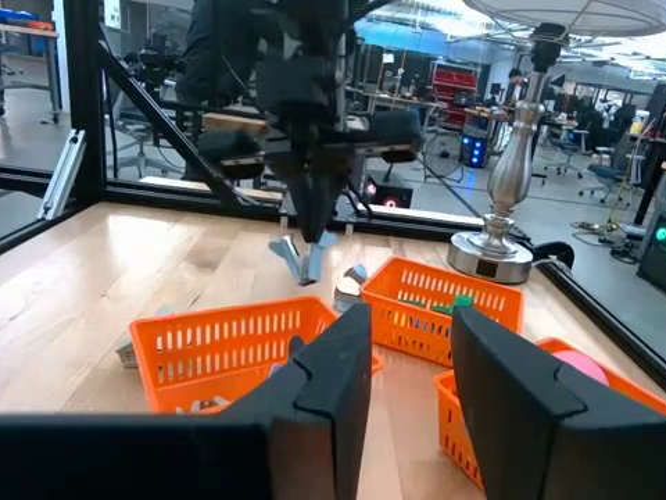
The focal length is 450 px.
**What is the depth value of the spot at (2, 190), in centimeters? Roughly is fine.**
Approx. 72 cm.

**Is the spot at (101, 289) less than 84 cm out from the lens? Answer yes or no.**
Yes.

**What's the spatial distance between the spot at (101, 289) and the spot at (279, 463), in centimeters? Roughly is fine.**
Approx. 51 cm.

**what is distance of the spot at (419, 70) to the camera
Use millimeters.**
Approx. 4059 mm.

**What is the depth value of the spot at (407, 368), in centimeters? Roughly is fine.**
Approx. 41 cm.

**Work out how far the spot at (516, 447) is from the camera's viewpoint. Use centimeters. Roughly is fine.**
Approx. 7 cm.

